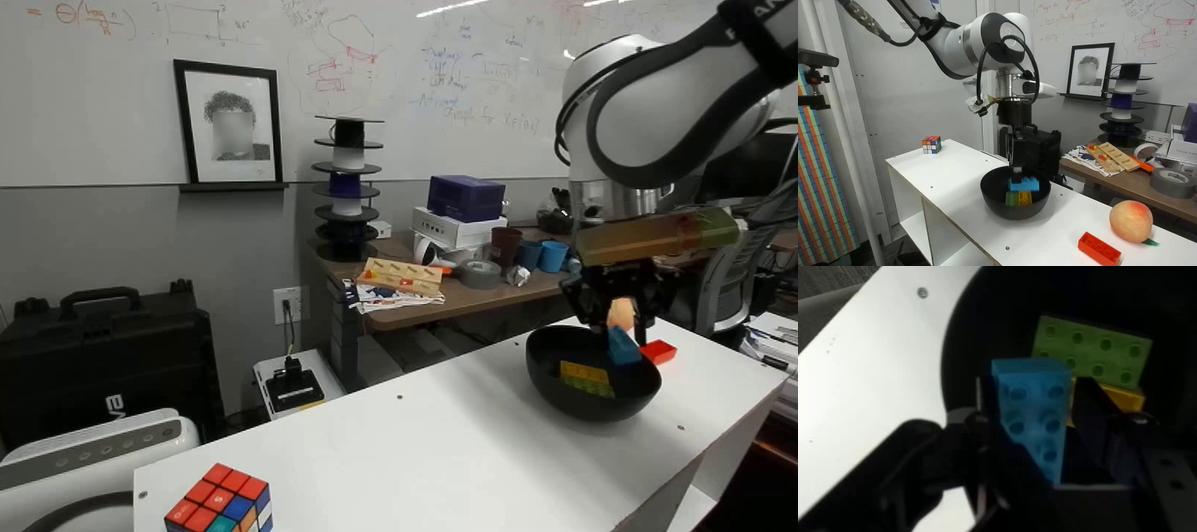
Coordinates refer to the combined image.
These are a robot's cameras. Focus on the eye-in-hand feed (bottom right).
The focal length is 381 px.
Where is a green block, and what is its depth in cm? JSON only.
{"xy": [1094, 350], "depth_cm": 22.3}
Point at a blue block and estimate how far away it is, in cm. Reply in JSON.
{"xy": [1034, 400], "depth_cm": 16.3}
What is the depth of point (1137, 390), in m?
0.224
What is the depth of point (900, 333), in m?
0.285
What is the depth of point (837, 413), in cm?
32.9
